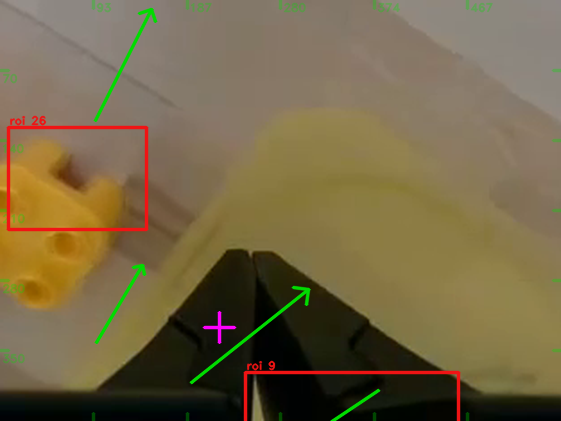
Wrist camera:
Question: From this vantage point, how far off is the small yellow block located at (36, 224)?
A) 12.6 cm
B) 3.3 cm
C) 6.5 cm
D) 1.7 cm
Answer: A

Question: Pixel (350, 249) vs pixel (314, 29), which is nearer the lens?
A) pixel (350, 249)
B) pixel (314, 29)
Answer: B

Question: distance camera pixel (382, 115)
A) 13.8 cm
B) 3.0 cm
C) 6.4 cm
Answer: A

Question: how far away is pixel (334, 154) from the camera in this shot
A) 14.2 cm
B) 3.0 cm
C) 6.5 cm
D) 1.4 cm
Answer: A

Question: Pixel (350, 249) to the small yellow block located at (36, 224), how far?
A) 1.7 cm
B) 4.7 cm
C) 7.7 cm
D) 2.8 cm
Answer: C

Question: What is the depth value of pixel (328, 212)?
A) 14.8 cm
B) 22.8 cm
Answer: A

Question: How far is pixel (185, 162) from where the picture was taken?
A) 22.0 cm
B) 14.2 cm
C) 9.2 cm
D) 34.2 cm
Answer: B

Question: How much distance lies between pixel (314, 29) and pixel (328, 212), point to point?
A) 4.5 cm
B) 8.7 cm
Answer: A

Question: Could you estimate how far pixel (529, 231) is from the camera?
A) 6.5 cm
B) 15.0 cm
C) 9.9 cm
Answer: B

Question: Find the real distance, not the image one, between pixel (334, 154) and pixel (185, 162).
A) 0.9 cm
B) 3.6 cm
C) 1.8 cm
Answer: B

